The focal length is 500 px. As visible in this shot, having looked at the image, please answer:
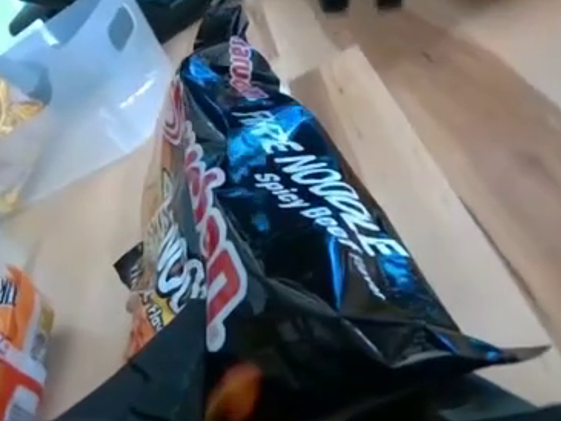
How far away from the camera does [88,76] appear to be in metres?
0.313

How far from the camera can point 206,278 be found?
92mm

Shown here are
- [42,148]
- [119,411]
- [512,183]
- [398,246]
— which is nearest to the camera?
[119,411]

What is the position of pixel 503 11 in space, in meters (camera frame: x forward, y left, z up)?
(0.243, -0.100, 0.090)

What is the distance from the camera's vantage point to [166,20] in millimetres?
482

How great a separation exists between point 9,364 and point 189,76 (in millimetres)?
148

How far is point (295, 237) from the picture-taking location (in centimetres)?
8.4

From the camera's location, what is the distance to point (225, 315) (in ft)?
0.264

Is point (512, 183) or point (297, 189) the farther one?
point (512, 183)

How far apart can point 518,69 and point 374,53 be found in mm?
82

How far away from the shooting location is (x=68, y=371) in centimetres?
21.4

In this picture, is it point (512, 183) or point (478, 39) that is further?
point (478, 39)

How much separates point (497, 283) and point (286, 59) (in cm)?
21.7

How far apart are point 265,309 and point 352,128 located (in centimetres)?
17.3

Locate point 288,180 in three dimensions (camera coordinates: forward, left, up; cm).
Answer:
(9.6, -0.1, 0.6)

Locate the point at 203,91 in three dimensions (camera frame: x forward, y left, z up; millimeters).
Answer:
(124, 19, 29)

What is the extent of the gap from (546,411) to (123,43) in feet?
1.165

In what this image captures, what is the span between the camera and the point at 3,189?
1.174ft

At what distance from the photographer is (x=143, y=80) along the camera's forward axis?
0.361 meters

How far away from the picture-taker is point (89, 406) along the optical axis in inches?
2.32

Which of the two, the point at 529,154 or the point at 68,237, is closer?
the point at 529,154

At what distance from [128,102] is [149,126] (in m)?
0.023

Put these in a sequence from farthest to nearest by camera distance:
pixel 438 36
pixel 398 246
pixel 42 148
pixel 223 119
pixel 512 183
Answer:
pixel 42 148, pixel 438 36, pixel 512 183, pixel 223 119, pixel 398 246
